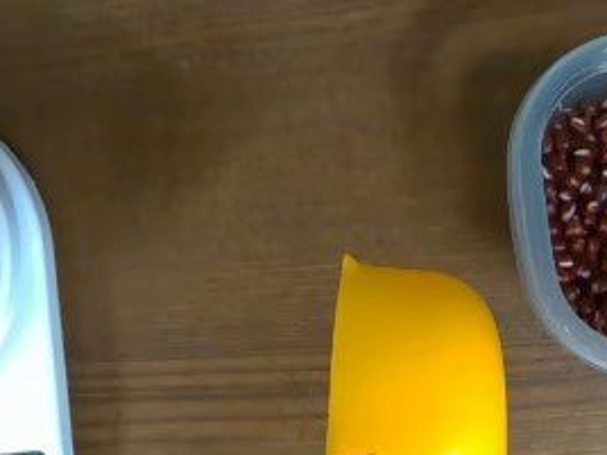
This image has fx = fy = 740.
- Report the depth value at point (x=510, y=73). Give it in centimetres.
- From where the picture was taken, point (x=510, y=73) is about 32.3 centimeters away.
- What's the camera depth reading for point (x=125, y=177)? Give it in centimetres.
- The camera sees point (x=125, y=177) at a depth of 34.4 centimeters.
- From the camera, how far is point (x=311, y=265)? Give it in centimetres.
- In this image, the depth of point (x=311, y=265) is roughly 32.5 centimeters.
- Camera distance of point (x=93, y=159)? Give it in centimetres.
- Point (x=93, y=159) appears at a camera distance of 34.8 centimeters.
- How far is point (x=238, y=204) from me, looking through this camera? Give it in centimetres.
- In camera coordinates, point (x=238, y=204) has a depth of 33.4 centimeters.
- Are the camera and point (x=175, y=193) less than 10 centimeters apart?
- no
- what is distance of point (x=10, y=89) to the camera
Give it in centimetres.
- The picture puts point (x=10, y=89) at a depth of 35.9 centimeters.
